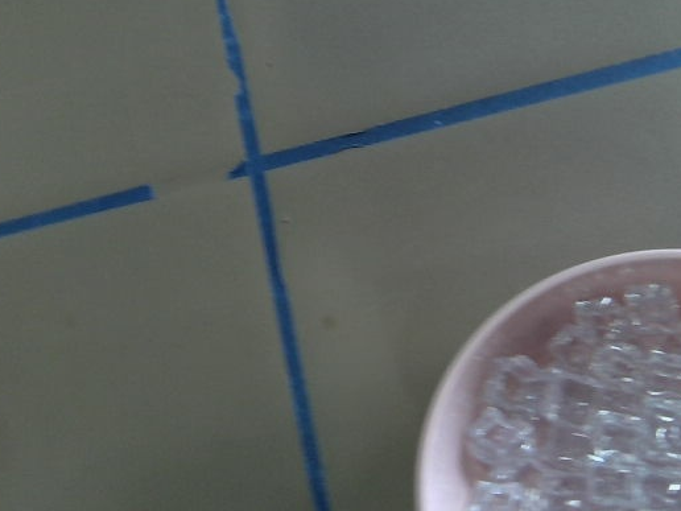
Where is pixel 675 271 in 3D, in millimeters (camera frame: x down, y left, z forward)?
(7, -139, 248)

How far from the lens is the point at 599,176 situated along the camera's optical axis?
325 mm

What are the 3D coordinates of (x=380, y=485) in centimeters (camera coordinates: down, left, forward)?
(13.3, -2.3, 35.4)

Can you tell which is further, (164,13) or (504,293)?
(164,13)

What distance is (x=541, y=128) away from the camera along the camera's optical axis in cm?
33.2

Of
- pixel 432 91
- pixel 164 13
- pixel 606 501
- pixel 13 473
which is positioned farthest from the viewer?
pixel 13 473

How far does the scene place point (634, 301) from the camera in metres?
0.28

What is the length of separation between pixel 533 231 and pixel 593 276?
0.10 metres

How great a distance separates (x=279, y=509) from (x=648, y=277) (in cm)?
24.8

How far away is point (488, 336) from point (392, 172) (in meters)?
0.14

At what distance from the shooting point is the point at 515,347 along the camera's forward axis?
29.5cm

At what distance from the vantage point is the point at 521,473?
0.29 metres

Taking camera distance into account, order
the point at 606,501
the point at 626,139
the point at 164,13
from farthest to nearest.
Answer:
the point at 164,13 → the point at 626,139 → the point at 606,501

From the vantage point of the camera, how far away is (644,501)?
0.28m

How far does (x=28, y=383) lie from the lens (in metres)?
0.42

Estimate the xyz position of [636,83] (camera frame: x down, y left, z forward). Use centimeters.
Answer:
(-9.2, -15.9, 32.0)

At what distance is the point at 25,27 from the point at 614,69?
376 millimetres

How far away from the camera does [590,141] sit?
12.82 inches

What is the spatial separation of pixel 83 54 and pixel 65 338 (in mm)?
187

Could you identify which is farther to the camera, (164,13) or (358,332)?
(164,13)

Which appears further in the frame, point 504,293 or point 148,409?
point 148,409

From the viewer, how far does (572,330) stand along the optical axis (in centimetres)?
29.4

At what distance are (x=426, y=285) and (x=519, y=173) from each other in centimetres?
8.1
